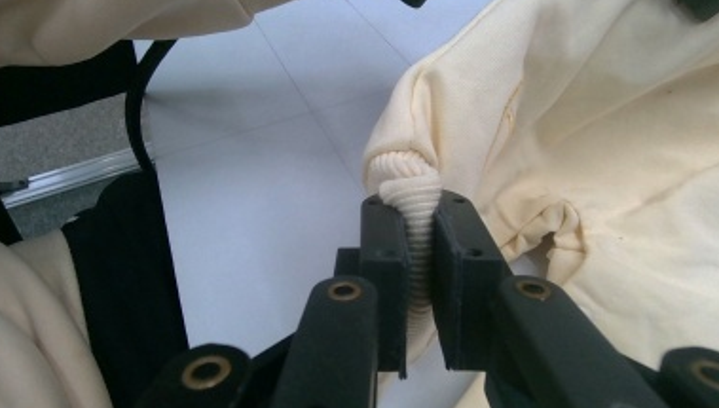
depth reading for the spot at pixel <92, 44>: 22.3 centimeters
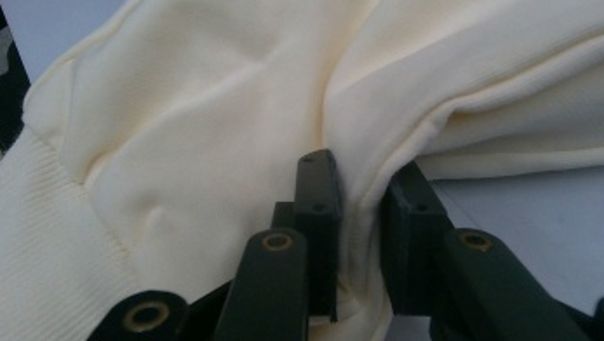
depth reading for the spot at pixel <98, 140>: 13.4 centimeters
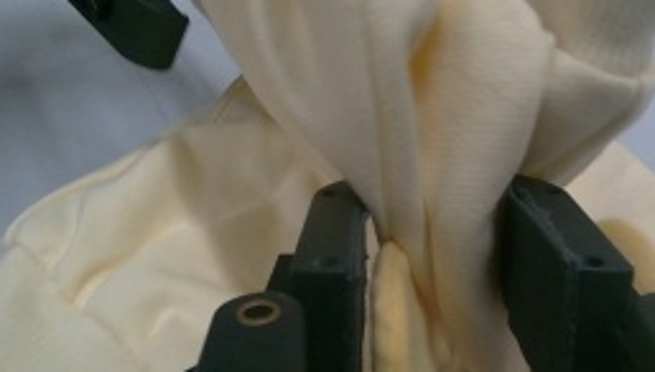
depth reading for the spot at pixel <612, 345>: 6.9 centimeters
